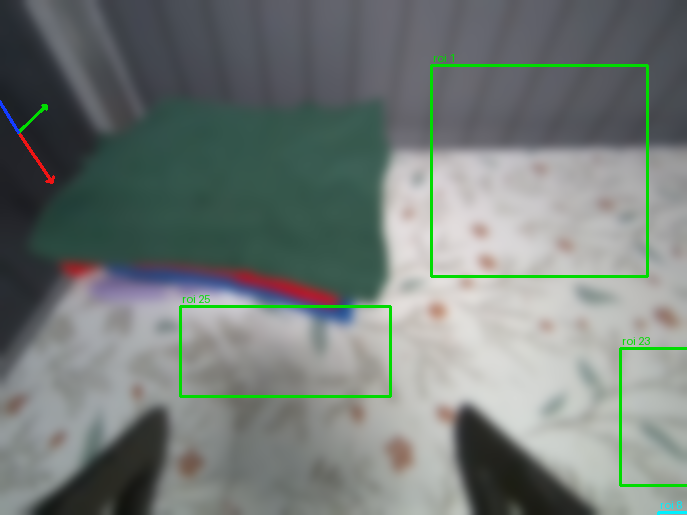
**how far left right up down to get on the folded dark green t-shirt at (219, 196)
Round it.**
7 cm to the left, 2 cm up

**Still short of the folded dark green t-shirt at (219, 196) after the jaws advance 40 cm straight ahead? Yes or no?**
no

